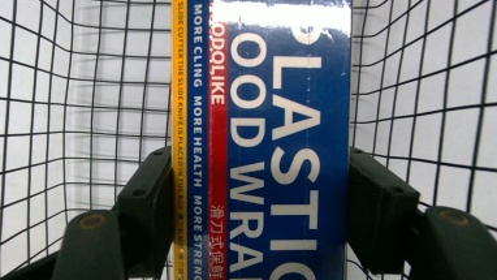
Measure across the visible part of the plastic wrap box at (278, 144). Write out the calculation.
Physical size ≈ 4.3 cm
Opposite edges: (173, 144), (348, 144)
Size in the image = 348 - 173 = 175 px
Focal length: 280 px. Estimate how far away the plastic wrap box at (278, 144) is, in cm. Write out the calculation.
Distance from the camera = focal length × physical size / size in the image = 280 × 4.3 / 175 = 6.9 cm
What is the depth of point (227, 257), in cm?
7.1
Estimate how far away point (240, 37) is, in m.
0.068
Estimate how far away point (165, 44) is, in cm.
13.8
